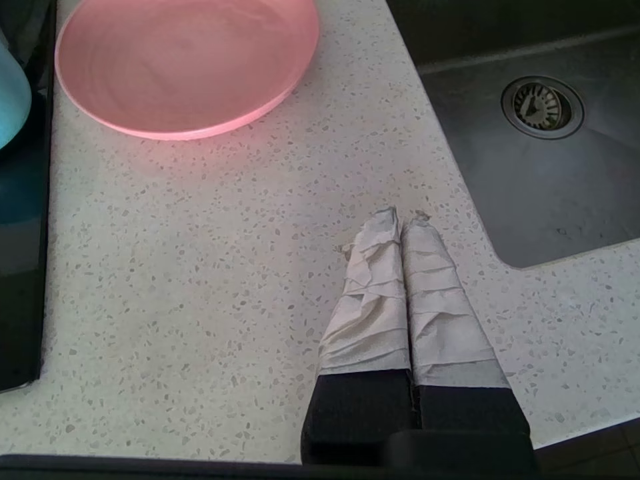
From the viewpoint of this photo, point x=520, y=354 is 24.8 centimeters away.
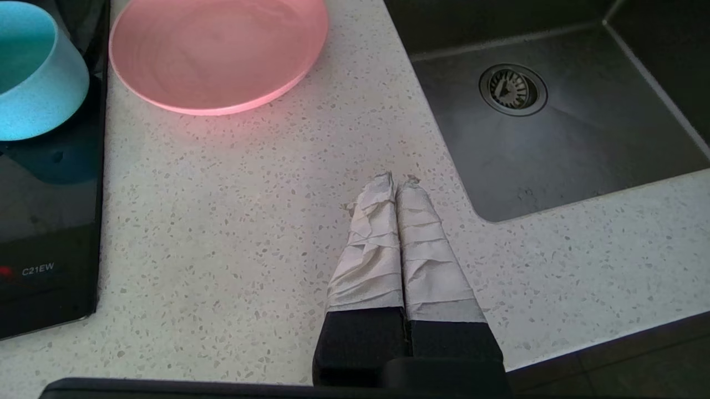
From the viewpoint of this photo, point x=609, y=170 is 54.5 centimeters away.
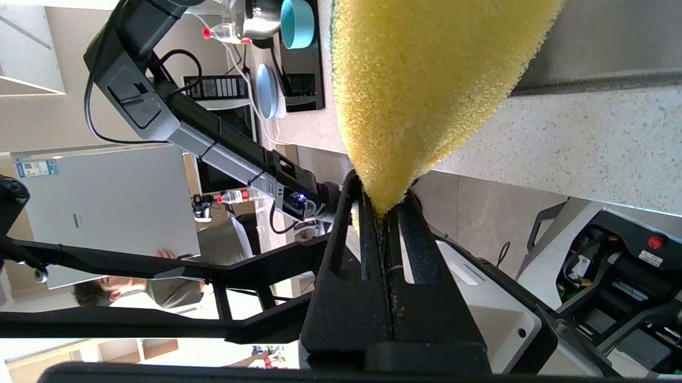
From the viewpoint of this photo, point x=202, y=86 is 142.9 centimeters away.
